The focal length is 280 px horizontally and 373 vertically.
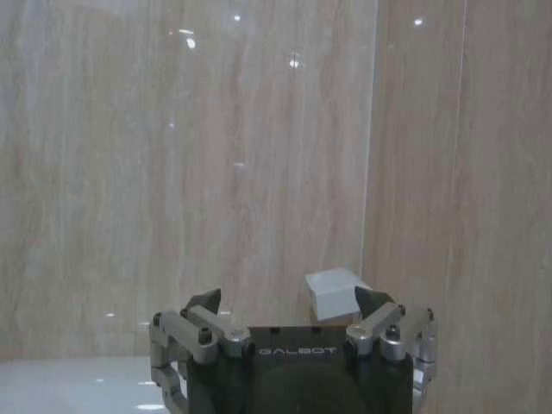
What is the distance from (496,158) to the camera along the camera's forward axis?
33.4 centimetres

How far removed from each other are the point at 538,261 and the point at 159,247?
525 millimetres

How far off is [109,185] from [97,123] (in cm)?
8.7

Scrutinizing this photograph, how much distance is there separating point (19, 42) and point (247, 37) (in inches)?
15.54

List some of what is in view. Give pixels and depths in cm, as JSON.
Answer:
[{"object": "box", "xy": [332, 293], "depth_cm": 47.3}]

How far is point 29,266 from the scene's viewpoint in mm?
467

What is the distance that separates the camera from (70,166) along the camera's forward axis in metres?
0.488

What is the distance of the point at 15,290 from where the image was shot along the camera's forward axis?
46.2 cm

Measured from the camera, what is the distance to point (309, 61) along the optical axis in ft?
1.846

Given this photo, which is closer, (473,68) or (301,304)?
(473,68)

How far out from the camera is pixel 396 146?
1.800ft

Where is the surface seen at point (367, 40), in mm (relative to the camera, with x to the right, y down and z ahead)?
(183, -268, 582)

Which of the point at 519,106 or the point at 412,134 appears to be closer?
the point at 519,106

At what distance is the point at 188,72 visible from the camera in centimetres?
52.8

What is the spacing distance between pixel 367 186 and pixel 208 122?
12.83 inches

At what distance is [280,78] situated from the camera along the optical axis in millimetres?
552

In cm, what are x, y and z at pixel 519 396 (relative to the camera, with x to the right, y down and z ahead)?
(25.2, 14.4, 29.5)

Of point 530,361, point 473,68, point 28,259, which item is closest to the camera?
point 530,361
